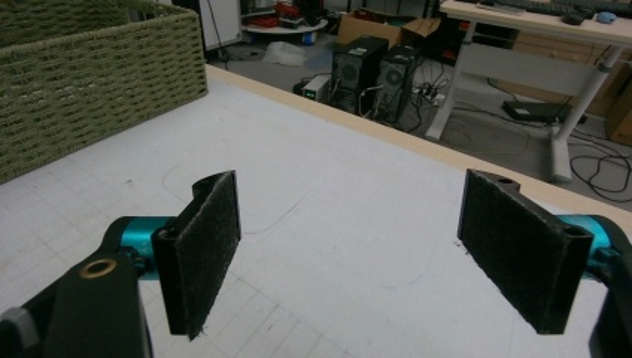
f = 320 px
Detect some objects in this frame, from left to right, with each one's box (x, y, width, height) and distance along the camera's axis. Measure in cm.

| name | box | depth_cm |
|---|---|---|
| green woven basket | [0, 0, 207, 183] | 34.3 |
| white desk | [0, 67, 632, 291] | 28.9 |
| white plastic bag | [262, 42, 44, 24] | 253.1 |
| black computer tower | [329, 36, 60, 79] | 159.6 |
| cardboard box | [337, 9, 104, 39] | 232.8 |
| black computer tower | [373, 45, 49, 79] | 165.4 |
| white desk | [425, 0, 207, 182] | 147.7 |
| cardboard box | [498, 33, 134, 83] | 195.9 |
| black computer mouse | [560, 12, 24, 13] | 110.1 |

